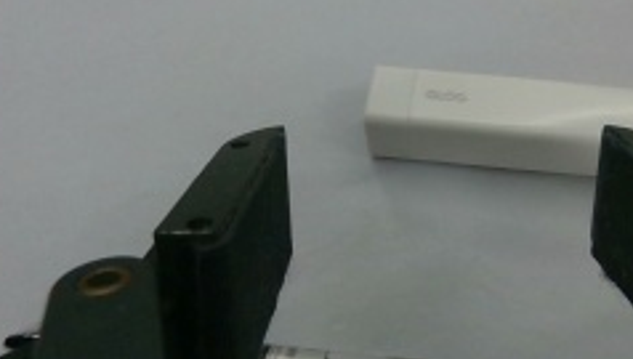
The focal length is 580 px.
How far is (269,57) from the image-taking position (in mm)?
190

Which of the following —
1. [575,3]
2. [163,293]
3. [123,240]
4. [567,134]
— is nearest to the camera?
[163,293]

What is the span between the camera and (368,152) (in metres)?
0.168

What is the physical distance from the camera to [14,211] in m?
0.174

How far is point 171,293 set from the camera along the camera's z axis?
0.243ft

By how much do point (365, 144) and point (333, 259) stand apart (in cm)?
3.6

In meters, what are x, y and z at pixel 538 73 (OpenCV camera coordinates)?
(0.070, -0.034, 0.174)

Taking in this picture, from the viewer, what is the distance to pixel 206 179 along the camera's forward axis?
3.36 inches

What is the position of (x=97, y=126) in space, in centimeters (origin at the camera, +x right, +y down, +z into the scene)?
(-6.5, -1.7, 18.5)

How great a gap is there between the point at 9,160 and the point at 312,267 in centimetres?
9.7

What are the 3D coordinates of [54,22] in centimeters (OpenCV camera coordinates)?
(-8.9, -5.5, 20.9)

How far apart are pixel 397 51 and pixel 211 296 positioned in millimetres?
131

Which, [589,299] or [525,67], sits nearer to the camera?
[589,299]

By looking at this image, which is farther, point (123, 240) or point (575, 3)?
point (575, 3)

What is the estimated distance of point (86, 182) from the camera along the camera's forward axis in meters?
0.176

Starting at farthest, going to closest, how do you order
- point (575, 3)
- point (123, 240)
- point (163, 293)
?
point (575, 3) → point (123, 240) → point (163, 293)

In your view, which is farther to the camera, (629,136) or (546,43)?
(546,43)

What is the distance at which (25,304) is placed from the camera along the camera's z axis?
16.0 cm

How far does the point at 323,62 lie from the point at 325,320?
0.083 meters

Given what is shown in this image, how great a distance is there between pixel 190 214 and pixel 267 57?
12.3 centimetres

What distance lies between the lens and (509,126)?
0.467 feet

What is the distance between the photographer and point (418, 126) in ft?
0.488
